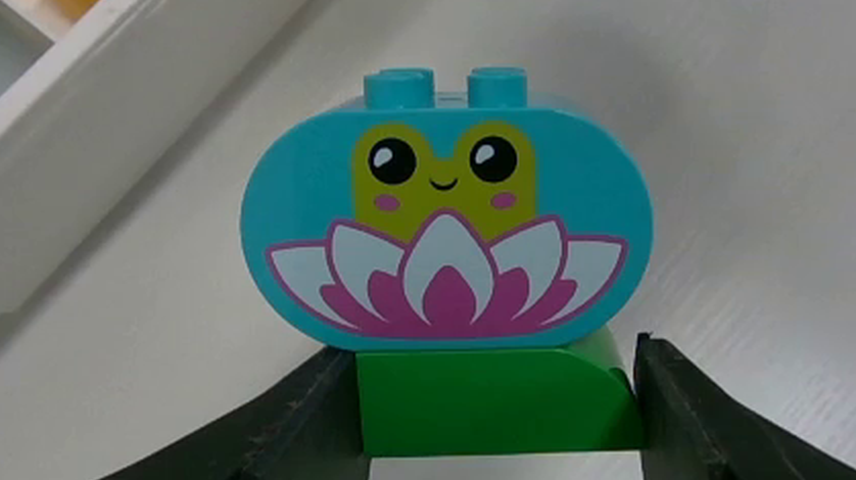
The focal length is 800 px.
Question: What distance separates the white tray located at (78, 103) from the camera?
[1] 20.9 cm
[2] 11.5 cm
[3] 6.3 cm
Answer: [1]

Question: From the camera, how far is the cyan-blue lego located at (423, 219)?
[1] 12.0 cm
[2] 7.3 cm
Answer: [1]

Question: Please report the distance between the lens and the green lego located at (542, 399).
[1] 54.6 cm
[2] 13.0 cm
[3] 6.4 cm
[4] 26.7 cm
Answer: [2]

Question: How far apart are the cyan-blue lego located at (423, 219) and the green lego located at (542, 399) in real space, point to point?
[1] 3.5 cm
[2] 6.1 cm
Answer: [1]

